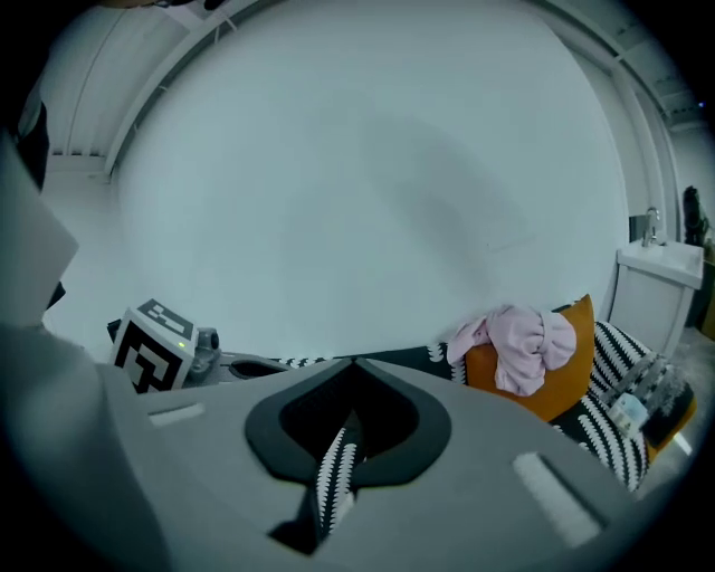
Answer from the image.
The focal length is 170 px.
Operator: From the camera, how far is point (485,218)? Measure in centimetres. Leave out the unit.
Robot: 41.8
Operator: How distant is point (484,190) from point (485,218)? Measure in centimetres. Leave out the unit.
Robot: 8.5
Operator: Is distance camera to point (447,298) smaller than 30 cm? (Y/N)
Robot: N
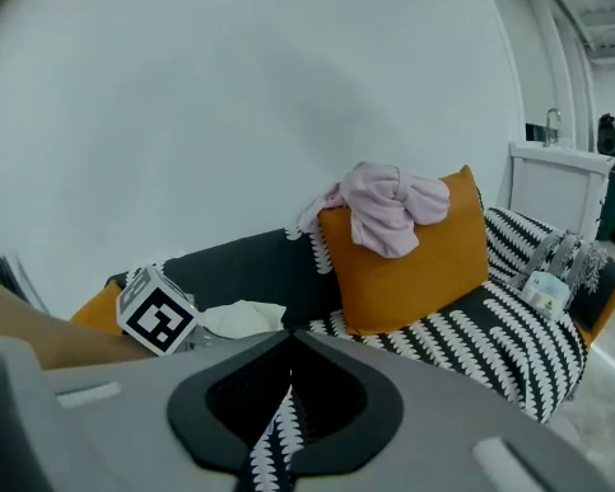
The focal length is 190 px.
Operator: From the camera, how far is point (401,327)? Measure in centimetres. Leave out the unit.
Robot: 47.6
Operator: How distant is point (215,176) from point (215,197)? Measure in centimetres. Leave out the unit.
Robot: 6.4
Operator: Is distance camera to point (220,196) smaller than 28 cm? (Y/N)
Robot: N
